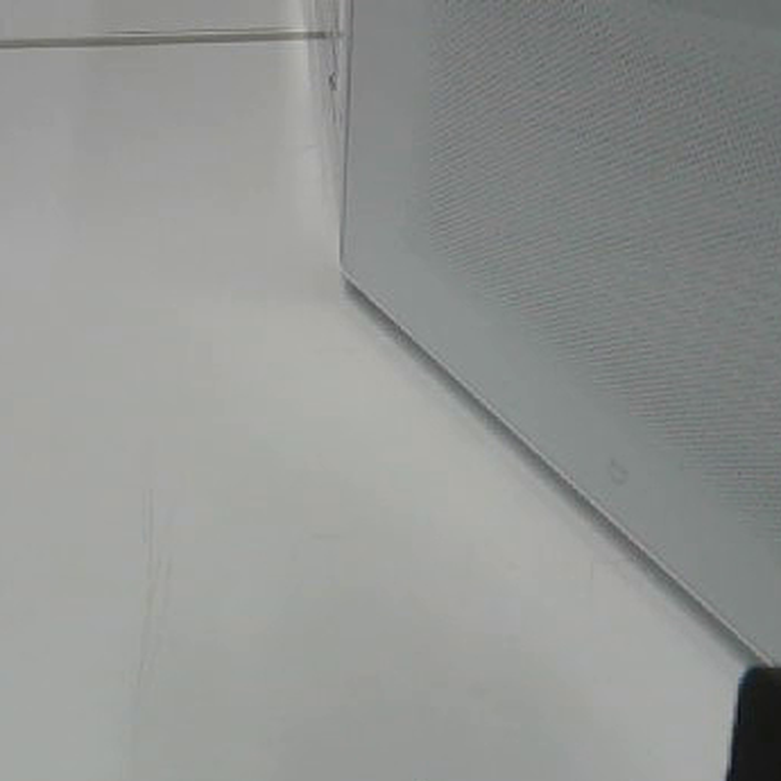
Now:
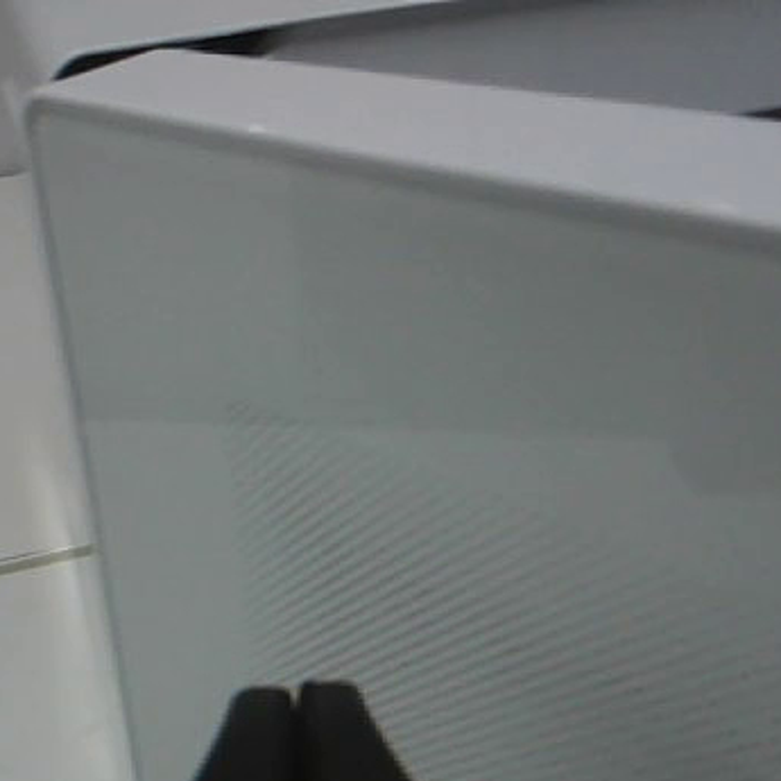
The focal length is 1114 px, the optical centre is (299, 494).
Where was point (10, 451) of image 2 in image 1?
out of view
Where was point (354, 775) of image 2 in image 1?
on the gripper
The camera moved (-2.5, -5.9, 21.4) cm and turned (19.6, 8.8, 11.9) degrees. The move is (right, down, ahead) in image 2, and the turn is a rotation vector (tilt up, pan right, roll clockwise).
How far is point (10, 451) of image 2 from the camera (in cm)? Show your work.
Same point in image 1: out of view, so can't triangulate
Depth by eye ≈ 60.8 cm
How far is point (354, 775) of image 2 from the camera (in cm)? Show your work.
Same point in image 1: it moves with the camera, so can't triangulate
Depth by eye ≈ 9.6 cm
